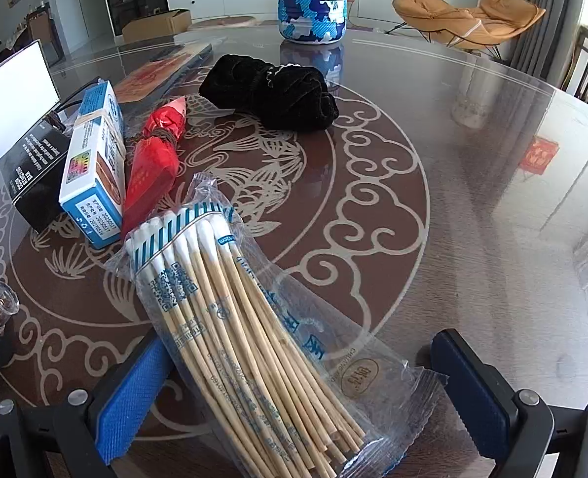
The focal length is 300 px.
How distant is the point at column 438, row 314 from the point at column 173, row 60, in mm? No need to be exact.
Looks like 366 mm.

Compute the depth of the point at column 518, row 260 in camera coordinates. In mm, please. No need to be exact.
The point at column 518, row 260 sits about 139 mm away.

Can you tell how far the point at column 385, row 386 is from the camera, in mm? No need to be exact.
106 mm or so.

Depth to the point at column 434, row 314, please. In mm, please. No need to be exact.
The point at column 434, row 314 sits about 125 mm away.

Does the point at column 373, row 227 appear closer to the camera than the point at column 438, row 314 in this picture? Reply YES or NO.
NO.

